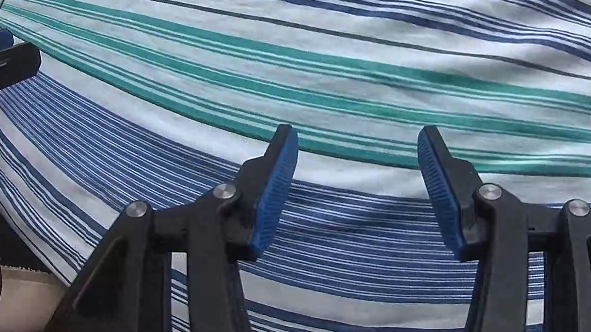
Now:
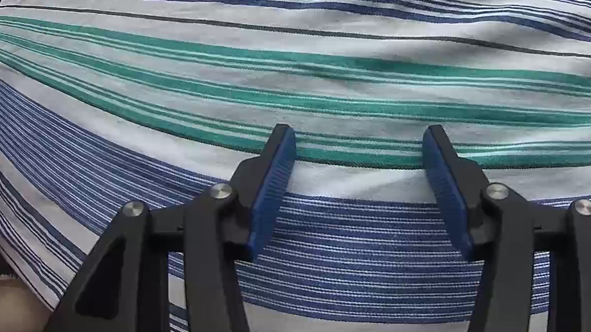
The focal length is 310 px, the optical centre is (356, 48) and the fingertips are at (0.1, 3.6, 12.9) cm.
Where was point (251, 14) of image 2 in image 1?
[317, 17]
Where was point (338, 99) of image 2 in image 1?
[405, 108]
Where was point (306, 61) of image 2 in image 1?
[375, 70]
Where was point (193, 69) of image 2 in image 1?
[258, 68]
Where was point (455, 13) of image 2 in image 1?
[504, 33]
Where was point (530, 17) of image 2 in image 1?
[566, 42]
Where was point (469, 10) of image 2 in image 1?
[516, 31]
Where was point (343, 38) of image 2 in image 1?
[408, 49]
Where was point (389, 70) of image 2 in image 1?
[448, 83]
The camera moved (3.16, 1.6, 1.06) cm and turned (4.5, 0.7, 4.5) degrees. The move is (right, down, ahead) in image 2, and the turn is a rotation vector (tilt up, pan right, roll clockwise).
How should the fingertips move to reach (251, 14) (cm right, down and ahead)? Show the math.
Same point in image 1: (317, 17)
Lens distortion: too large to triangulate
Depth by eye ≈ 15.6 cm
Right of the camera ≈ -5.6 cm
Down from the camera ≈ -1.8 cm
From the fingertips = (right, down, depth) − fingertips = (-5.6, -1.8, 15.6) − (0.1, 3.6, 12.9) = (-5.7, -5.4, 2.7) cm
Is that point where the fingertips would close? no
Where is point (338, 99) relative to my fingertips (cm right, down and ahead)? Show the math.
Same point in image 1: (405, 108)
Lens distortion: small
Corrected for the turn = (405, 108) rotated by (-4.5, -0.7, -4.5) degrees = (408, 130)
Parallax in x = 408 − 338 = 70 px
Pixels from centre = 408 − 356 = 52 px
Depth = (focal length × move right − pixels from centre × move ahead) ÷ parallax = (310 × 3.16 − 52 × 1.06) ÷ 70 = (979.6 − 55.12) ÷ 70 = 924.48 ÷ 70 = 13.2 cm
Right of the camera = (x − centre x) × depth ÷ focal length = (338 − 356) × 13.2 ÷ 310 = -0.8 cm
Down from the camera = (y − centre y) × depth ÷ focal length = (99 − 48) × 13.2 ÷ 310 = 2.2 cm
From the fingertips = (right, down, depth) − fingertips = (-0.8, 2.2, 13.2) − (0.1, 3.6, 12.9) = (-0.9, -1.4, 0.3) cm
Is that point where the fingertips would close? maybe
